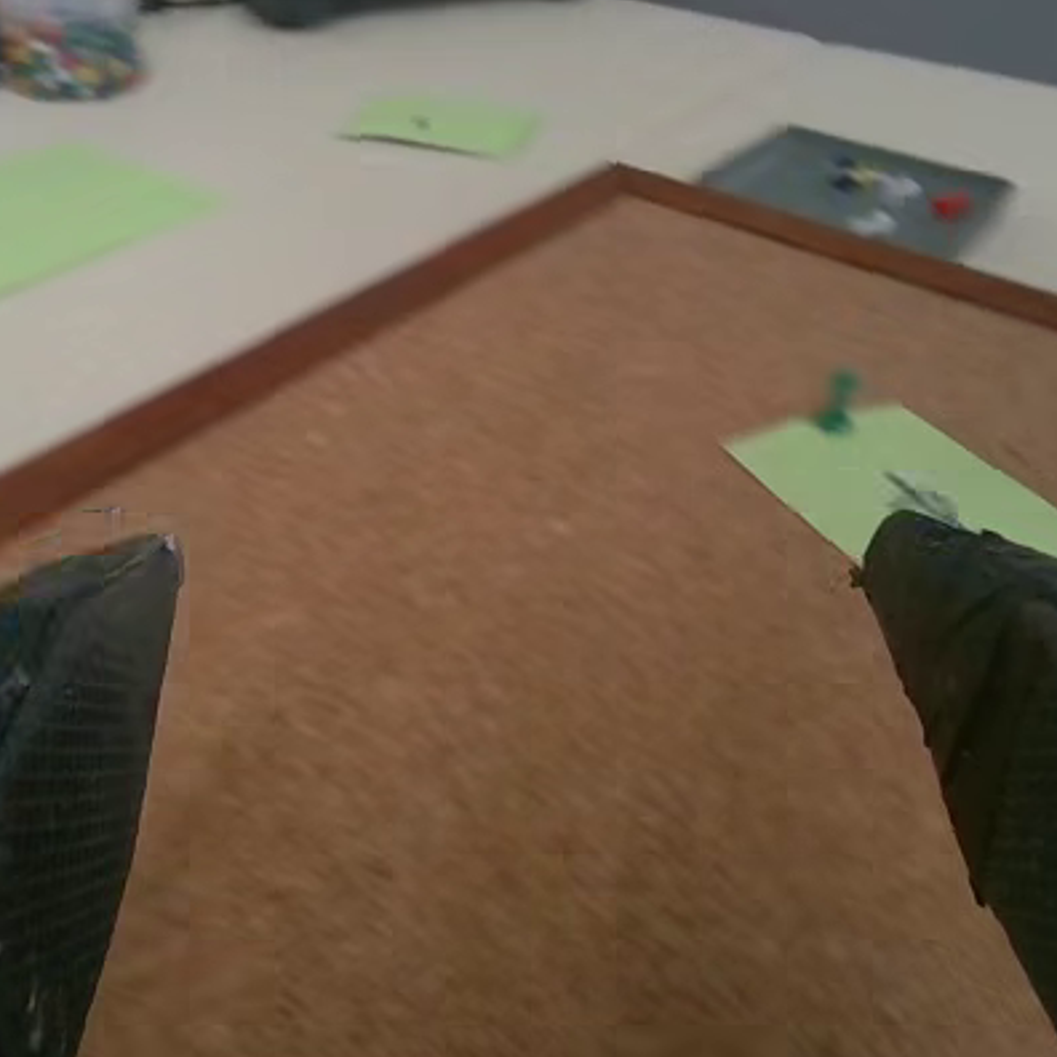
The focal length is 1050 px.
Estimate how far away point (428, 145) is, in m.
0.429
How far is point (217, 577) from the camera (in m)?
0.197
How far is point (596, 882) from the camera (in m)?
0.148
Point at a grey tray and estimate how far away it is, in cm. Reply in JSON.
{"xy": [786, 174], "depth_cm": 40.7}
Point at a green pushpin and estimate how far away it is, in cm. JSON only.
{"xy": [834, 417], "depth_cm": 24.7}
